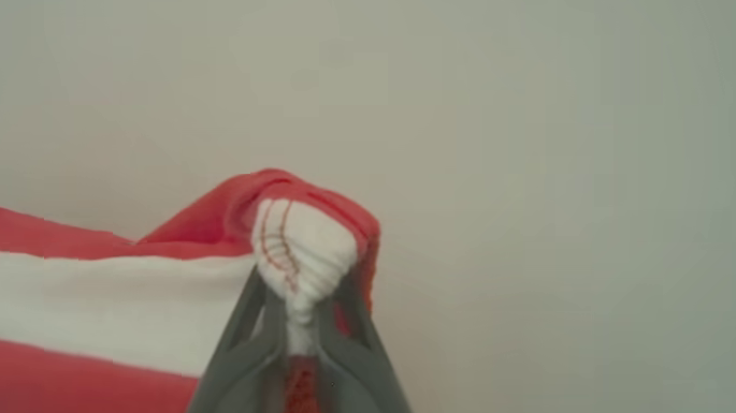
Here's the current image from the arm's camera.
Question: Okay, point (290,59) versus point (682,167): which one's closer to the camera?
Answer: point (682,167)

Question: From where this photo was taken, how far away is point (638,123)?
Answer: 20.5 cm

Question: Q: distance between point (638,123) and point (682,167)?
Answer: 2.3 cm

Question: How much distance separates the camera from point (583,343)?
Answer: 22.4 cm

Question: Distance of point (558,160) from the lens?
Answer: 21.5 cm

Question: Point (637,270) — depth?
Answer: 21.3 cm

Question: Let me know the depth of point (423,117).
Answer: 22.6 cm

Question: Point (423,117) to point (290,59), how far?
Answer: 6.6 cm

